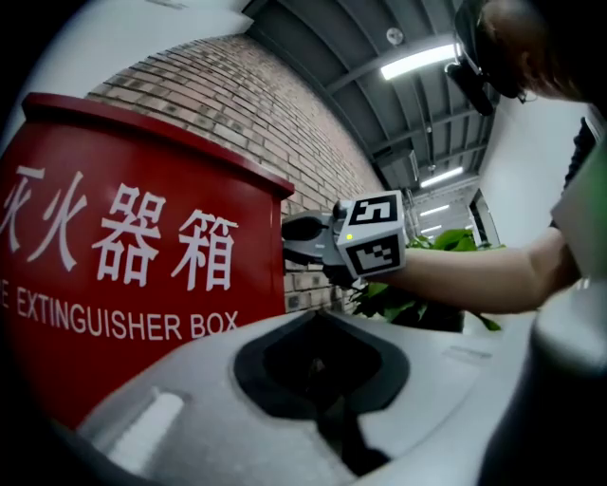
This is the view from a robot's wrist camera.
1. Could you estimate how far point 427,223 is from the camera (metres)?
Roughly 3.423 metres.
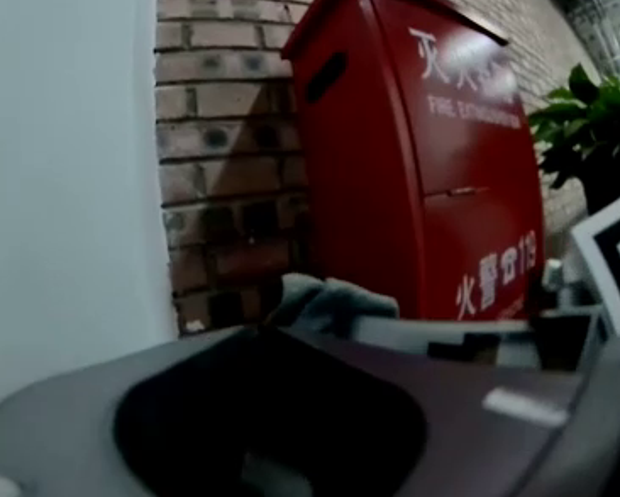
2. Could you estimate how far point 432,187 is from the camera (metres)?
Roughly 0.225 metres.
